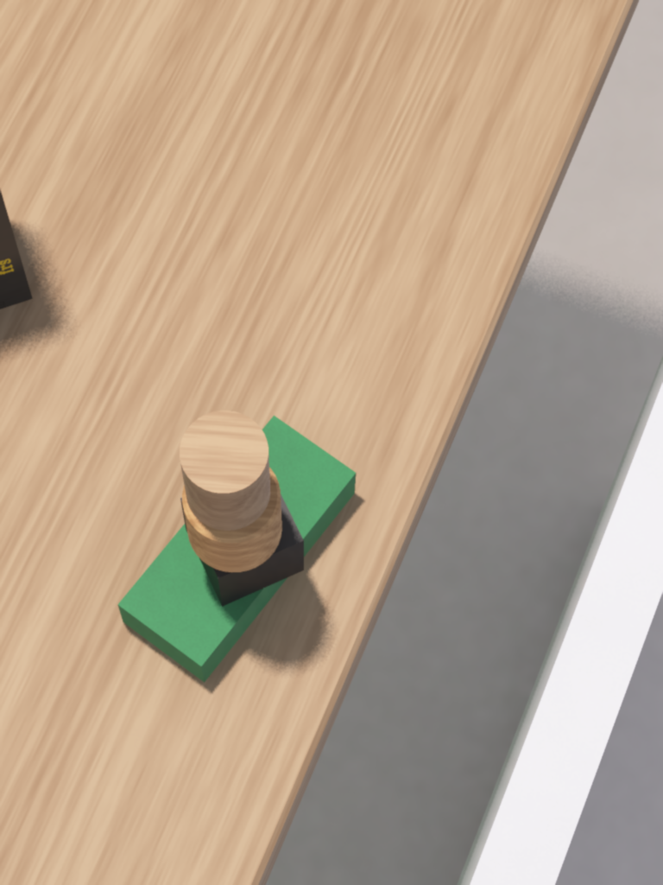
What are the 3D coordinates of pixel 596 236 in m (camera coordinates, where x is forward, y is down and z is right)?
(1.588, -0.166, 0.213)

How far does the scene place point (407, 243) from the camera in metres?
0.740

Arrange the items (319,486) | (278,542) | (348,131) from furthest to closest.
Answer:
(348,131) → (319,486) → (278,542)

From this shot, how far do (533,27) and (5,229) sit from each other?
0.233m

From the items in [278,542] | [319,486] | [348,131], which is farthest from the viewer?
[348,131]

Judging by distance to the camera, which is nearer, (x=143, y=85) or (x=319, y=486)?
(x=319, y=486)

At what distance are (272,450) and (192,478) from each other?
10.7 cm

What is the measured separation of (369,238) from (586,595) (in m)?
0.244

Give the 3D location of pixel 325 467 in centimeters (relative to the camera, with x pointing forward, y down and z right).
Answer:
(68.4, 0.9, -0.2)

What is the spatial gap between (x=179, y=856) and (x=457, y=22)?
341 millimetres

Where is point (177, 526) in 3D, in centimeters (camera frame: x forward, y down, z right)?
(69.7, 3.0, -5.4)

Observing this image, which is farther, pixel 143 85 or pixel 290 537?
pixel 143 85

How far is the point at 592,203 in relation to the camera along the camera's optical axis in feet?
5.246

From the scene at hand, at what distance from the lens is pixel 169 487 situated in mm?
702

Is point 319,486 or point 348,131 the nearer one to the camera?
point 319,486

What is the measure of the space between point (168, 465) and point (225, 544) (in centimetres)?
10.0

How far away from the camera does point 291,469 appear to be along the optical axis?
68.3 centimetres

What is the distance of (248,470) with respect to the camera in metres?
0.582

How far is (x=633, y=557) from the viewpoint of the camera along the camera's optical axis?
0.538 m

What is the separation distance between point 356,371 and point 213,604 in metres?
0.109

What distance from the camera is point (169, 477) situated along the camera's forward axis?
70.3cm

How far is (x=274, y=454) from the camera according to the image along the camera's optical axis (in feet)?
2.249

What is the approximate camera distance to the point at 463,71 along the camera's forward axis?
2.520ft
